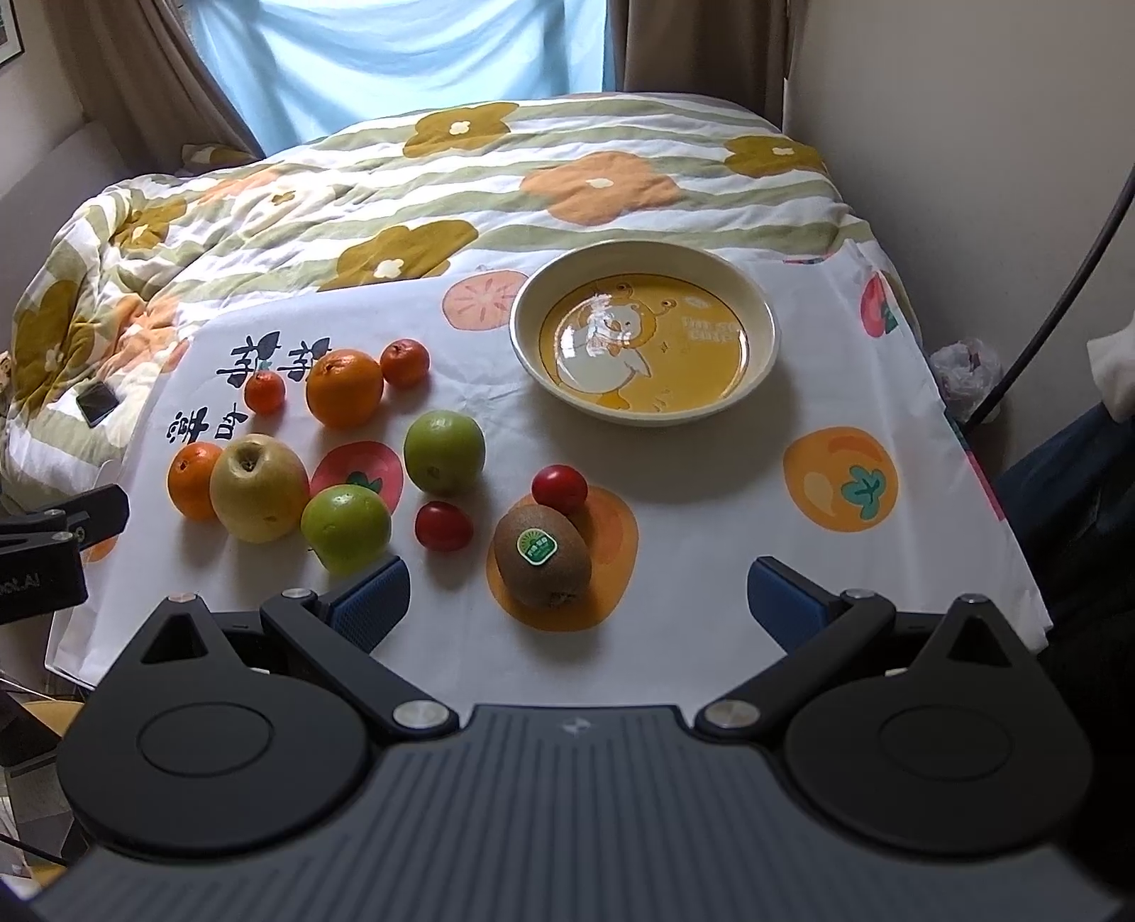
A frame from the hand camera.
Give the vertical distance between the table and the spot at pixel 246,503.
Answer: Its height is 5 cm.
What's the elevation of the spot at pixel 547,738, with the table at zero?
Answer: Its height is 23 cm.
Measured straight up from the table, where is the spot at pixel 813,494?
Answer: Its height is 0 cm.
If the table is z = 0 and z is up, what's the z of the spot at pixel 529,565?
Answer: It's 4 cm up.
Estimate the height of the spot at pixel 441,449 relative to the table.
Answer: Its height is 4 cm.
